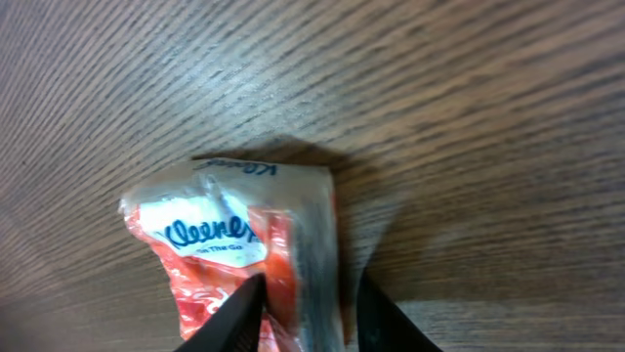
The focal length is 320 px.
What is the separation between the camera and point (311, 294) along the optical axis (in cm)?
8.0

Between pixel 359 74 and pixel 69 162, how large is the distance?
0.13 meters

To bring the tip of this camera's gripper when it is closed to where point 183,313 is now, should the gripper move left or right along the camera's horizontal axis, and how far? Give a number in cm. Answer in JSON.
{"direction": "left", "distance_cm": 4.1}

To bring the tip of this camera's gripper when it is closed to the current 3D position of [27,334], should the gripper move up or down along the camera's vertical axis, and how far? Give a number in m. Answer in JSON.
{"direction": "down", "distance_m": 0.100}

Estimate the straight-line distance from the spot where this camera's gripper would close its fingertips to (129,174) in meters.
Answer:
0.08

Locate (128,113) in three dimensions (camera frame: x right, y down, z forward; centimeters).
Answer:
(-6.3, -2.1, 10.9)

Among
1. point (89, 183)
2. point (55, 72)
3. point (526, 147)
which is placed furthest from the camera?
point (89, 183)

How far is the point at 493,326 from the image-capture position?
85 millimetres

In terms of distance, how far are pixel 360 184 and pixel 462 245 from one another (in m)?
0.03

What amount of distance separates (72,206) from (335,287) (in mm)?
137

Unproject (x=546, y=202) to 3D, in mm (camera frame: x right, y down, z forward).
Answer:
(51, 6, 68)

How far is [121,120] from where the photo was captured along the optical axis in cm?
11.2

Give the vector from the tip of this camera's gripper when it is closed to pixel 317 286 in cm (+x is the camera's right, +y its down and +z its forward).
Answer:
(0.2, -0.6, -1.4)

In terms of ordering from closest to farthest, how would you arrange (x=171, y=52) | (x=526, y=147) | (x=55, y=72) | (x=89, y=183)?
(x=526, y=147)
(x=171, y=52)
(x=55, y=72)
(x=89, y=183)

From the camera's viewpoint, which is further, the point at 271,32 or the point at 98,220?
the point at 98,220

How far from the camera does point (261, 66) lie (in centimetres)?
8.2

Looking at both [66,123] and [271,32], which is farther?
[66,123]

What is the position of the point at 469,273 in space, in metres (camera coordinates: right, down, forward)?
(0.042, 0.026, 0.082)

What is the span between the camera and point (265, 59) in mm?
81

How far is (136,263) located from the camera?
14.8 centimetres

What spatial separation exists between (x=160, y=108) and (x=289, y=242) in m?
0.06

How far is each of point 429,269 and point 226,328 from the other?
5.5cm

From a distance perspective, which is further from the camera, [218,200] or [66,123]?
[66,123]

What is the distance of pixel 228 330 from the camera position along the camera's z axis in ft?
0.20

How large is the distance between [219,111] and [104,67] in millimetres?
47

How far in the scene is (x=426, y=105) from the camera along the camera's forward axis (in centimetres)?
7.0

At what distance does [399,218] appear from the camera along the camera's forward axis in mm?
84
